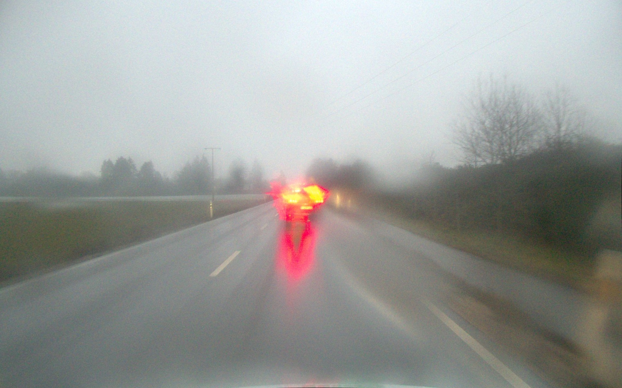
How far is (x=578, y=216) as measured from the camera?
1388cm

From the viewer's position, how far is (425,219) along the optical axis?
31.6m

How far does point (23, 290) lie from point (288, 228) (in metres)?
12.9

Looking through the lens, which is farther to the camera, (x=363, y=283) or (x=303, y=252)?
(x=303, y=252)

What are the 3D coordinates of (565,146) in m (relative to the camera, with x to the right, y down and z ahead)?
(14.90, -2.52, 31.20)

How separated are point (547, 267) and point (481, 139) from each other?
15738 mm

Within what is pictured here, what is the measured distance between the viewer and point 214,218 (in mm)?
34200

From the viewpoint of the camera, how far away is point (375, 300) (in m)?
7.45

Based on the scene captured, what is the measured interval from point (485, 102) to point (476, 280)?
19.8 meters

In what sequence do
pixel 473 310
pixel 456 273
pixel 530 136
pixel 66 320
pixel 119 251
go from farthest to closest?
pixel 530 136 → pixel 119 251 → pixel 456 273 → pixel 473 310 → pixel 66 320

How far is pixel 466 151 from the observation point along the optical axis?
27.6 metres

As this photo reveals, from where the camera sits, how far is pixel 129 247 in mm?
16863

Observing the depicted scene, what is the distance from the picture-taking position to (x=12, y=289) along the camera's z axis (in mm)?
9099

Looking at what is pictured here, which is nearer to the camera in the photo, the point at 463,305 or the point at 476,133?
the point at 463,305

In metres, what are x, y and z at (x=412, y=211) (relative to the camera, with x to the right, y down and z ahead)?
(6.37, 1.31, 34.44)

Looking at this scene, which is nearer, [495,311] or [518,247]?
[495,311]

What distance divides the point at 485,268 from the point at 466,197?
1411cm

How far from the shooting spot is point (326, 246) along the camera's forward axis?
21.5m

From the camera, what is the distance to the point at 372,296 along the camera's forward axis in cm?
775

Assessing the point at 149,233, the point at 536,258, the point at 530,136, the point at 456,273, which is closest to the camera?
the point at 456,273

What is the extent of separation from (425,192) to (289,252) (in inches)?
649

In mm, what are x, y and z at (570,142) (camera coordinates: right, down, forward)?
(15031, -2715, 30909)

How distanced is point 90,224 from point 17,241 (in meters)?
13.6
